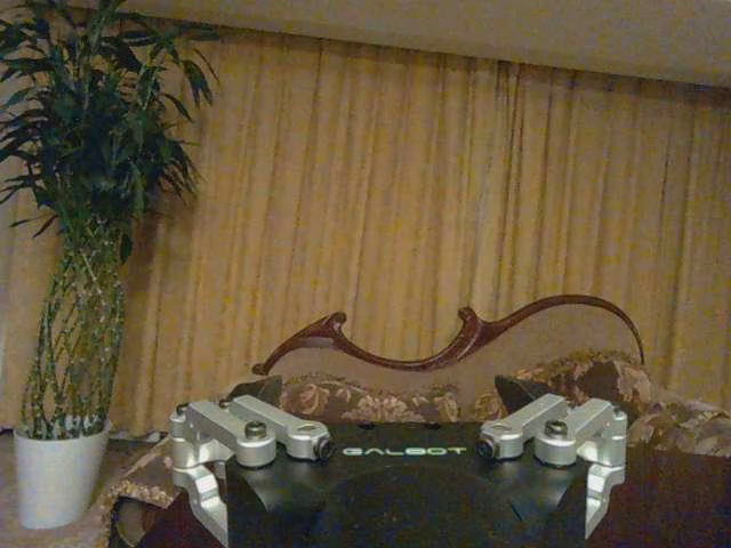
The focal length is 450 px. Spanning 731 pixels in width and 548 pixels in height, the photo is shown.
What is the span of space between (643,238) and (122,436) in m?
3.08

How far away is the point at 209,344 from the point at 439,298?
127.5 cm

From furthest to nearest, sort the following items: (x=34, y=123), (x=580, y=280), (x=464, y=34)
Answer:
(x=580, y=280) → (x=464, y=34) → (x=34, y=123)

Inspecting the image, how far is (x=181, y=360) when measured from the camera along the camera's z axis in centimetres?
242.0

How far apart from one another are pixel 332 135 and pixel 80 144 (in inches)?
48.28

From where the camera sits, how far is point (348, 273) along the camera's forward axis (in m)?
2.46

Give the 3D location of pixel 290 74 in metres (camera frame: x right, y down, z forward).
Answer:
(-0.416, -1.123, 2.445)

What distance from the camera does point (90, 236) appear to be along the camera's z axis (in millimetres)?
1738

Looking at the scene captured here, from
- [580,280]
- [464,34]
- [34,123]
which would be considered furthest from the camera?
[580,280]

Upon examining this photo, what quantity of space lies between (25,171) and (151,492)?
83.93 inches

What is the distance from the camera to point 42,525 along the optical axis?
1665 mm

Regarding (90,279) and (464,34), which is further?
(464,34)

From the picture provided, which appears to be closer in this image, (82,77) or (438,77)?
(82,77)

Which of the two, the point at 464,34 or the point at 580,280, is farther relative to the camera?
the point at 580,280

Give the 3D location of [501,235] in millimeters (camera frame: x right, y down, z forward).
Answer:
(743, -246, 2474)

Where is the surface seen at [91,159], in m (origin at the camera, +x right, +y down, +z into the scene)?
(-1.033, -0.456, 1.678)

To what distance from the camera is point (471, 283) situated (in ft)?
8.11

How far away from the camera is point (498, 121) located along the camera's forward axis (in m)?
2.49

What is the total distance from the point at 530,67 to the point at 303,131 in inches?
52.19

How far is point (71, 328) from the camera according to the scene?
1.79 metres

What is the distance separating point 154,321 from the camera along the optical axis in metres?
2.40

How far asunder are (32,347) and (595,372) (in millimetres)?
2677

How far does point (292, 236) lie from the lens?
2451mm
